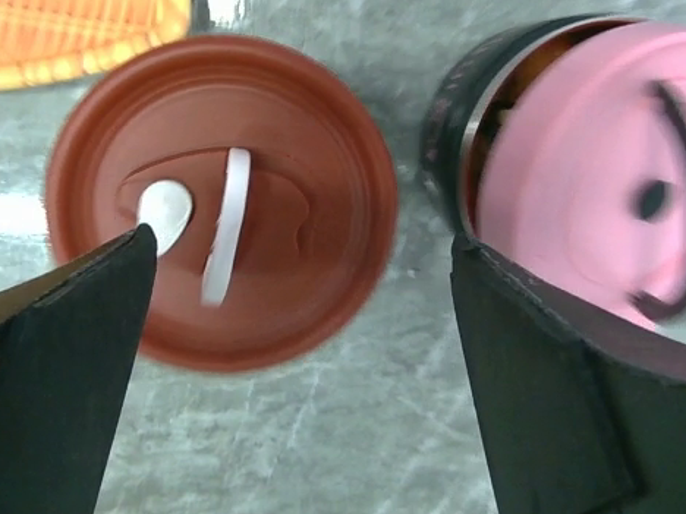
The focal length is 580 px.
Question: How far past the fingertips, in the pointing direction, is the pink lid at 620,173?
A) 15.3 cm
B) 4.9 cm
C) 8.6 cm
Answer: B

Question: Euclidean distance, fingertips → the little white handle at 225,224?
A) 14.0 cm
B) 6.7 cm
C) 3.2 cm
Answer: C

Question: Can you tell me the distance from the gripper's fingers to the reddish-brown lid at 298,129?
A) 10.6 cm
B) 5.0 cm
C) 22.6 cm
Answer: B

Question: Relative to my fingertips, how far to the side is the pink lid at 620,173?
A) 10.9 cm right
B) 10.9 cm left
Answer: A

